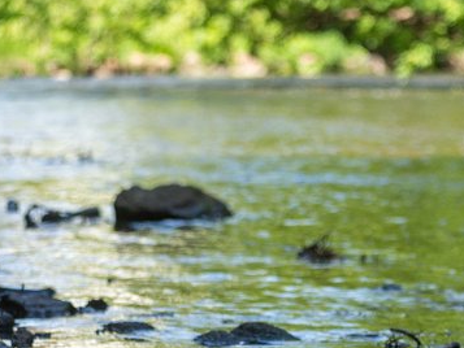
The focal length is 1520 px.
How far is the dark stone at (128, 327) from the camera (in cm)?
751.4
